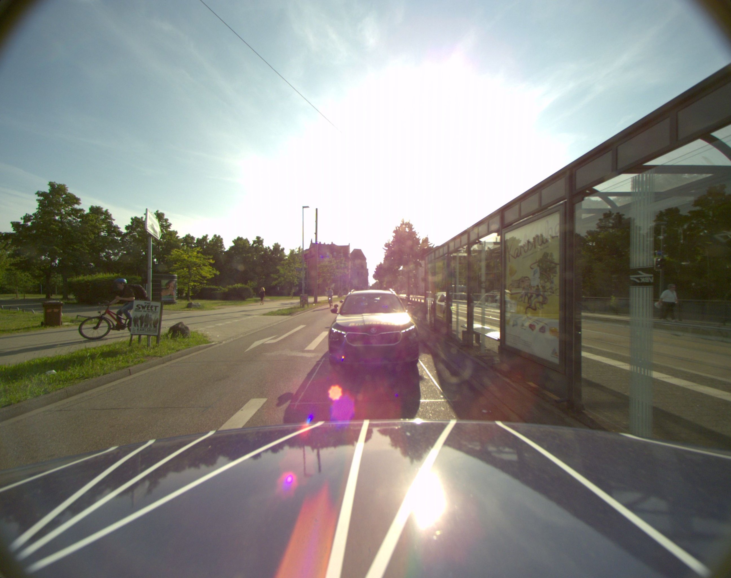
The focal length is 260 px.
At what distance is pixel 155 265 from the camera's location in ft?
126

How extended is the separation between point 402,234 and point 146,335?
13625 millimetres

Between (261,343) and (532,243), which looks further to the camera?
(261,343)

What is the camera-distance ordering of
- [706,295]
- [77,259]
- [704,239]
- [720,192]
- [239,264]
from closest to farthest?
[720,192] < [704,239] < [706,295] < [77,259] < [239,264]

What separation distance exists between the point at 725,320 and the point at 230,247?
2405 inches

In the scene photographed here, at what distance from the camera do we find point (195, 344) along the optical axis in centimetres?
775

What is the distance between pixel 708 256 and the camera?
59.8 feet

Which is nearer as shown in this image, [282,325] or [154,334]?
[154,334]

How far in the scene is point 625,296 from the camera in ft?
72.9

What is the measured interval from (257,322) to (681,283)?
32.6m

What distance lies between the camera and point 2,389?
13.6ft

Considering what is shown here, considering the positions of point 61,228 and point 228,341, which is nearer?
point 228,341

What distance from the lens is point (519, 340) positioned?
138 inches

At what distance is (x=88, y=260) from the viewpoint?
105 feet

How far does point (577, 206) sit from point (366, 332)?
3329 millimetres

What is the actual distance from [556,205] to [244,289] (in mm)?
36438

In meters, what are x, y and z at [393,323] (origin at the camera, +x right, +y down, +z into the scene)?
(0.54, 0.63, 5.18)

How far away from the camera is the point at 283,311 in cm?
1844

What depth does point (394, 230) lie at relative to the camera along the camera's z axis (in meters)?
17.6

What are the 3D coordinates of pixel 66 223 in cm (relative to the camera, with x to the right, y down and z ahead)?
(-3857, -869, 3291)

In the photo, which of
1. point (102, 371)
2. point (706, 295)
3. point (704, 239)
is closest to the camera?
point (102, 371)

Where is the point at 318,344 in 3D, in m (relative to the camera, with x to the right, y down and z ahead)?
(-1.51, 1.64, 7.97)

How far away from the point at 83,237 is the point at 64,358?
37.1 m
